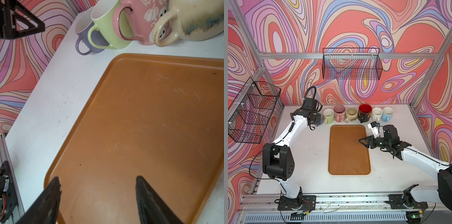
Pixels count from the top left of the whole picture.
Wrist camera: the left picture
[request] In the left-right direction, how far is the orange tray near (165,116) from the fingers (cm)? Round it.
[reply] 12 cm right
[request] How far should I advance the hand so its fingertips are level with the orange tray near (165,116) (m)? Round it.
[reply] 0.13 m
